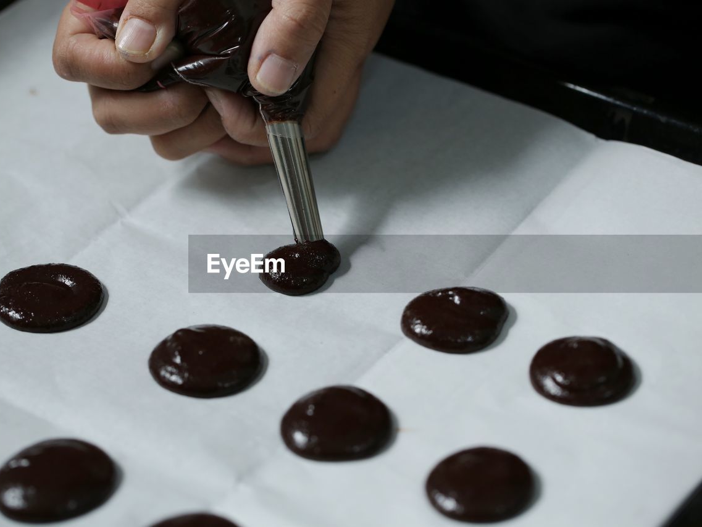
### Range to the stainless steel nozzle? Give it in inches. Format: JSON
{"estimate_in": 16.6}

